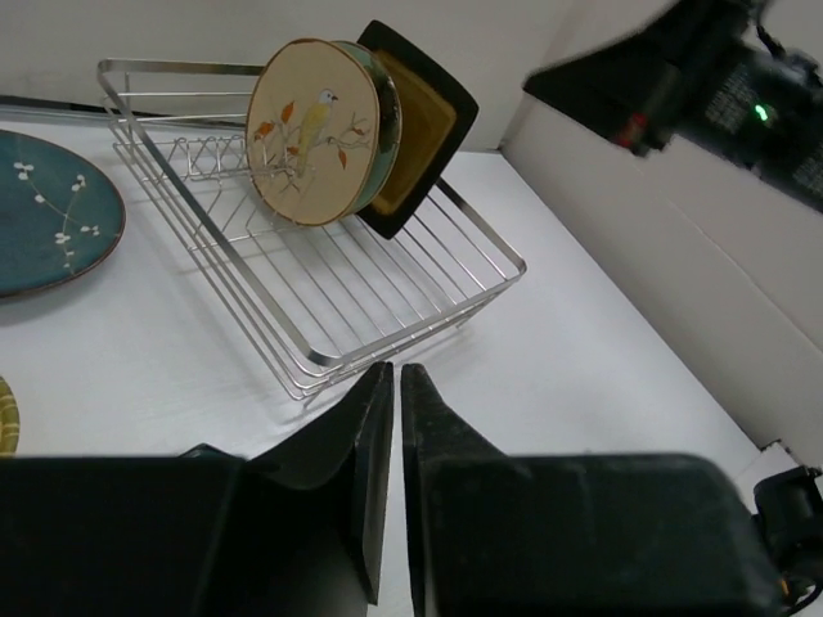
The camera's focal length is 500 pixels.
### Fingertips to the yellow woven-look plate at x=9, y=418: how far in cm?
About 33.0 cm.

